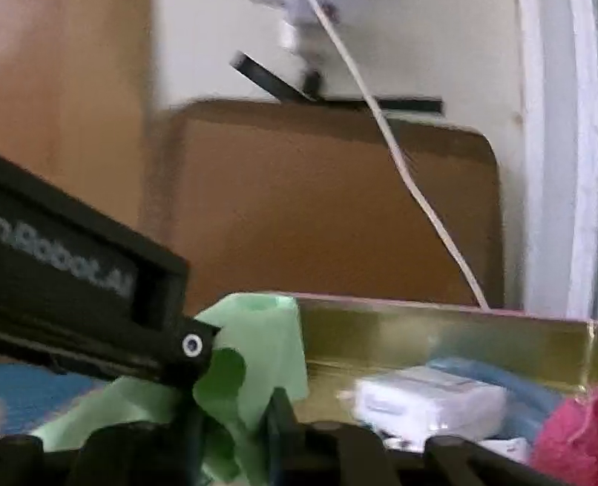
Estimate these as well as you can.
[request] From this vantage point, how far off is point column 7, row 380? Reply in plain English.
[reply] The range from the camera to point column 7, row 380 is 444 mm.
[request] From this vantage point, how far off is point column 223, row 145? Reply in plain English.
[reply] The range from the camera to point column 223, row 145 is 511 mm.
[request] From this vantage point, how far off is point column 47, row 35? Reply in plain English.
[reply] The range from the camera to point column 47, row 35 is 487 mm.
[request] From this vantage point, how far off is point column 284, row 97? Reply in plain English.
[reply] The range from the camera to point column 284, row 97 is 530 mm.
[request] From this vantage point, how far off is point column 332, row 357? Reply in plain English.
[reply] The range from the camera to point column 332, row 357 is 457 mm.
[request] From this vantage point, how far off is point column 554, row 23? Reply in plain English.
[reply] The range from the camera to point column 554, row 23 is 514 mm.
